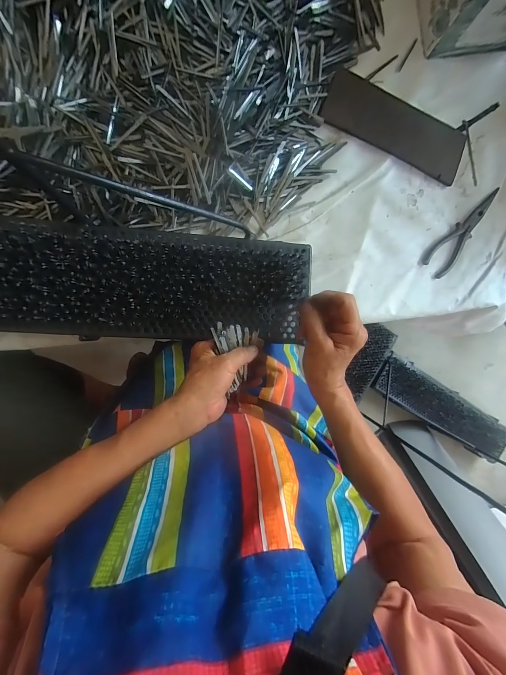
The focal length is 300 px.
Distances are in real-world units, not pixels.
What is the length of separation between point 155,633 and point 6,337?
1.437 ft

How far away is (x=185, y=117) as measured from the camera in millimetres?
429

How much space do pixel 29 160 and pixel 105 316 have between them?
0.182m

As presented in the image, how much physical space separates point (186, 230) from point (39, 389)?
370 millimetres

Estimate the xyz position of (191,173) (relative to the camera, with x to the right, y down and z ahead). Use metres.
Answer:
(-0.090, -0.239, 0.430)

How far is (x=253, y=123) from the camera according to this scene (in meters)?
0.432

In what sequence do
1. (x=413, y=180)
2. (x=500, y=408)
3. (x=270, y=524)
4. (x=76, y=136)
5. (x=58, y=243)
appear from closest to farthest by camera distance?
(x=270, y=524) → (x=58, y=243) → (x=76, y=136) → (x=413, y=180) → (x=500, y=408)

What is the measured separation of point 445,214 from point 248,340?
43.4cm

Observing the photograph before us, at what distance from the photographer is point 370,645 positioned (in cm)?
18.1

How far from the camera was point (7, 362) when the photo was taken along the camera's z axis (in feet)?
1.539

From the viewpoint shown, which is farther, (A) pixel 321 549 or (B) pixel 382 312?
(B) pixel 382 312

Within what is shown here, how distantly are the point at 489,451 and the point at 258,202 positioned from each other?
1.260 meters

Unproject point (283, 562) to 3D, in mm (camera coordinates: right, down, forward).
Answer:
(20, 147, 193)

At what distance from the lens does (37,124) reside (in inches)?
15.80

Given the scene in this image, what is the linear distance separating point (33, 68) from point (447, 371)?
1424 mm

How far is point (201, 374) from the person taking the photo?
1.064 ft

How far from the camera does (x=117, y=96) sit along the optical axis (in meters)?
0.410

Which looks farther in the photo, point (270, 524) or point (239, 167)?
point (239, 167)

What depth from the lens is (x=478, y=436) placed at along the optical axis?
1098mm

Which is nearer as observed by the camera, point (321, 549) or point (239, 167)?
point (321, 549)

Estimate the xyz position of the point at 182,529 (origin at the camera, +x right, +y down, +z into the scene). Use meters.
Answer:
(-0.051, 0.139, 0.214)

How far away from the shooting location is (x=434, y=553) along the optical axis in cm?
30.0

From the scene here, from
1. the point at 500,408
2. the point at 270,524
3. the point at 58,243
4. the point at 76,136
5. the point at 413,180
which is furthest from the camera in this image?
the point at 500,408
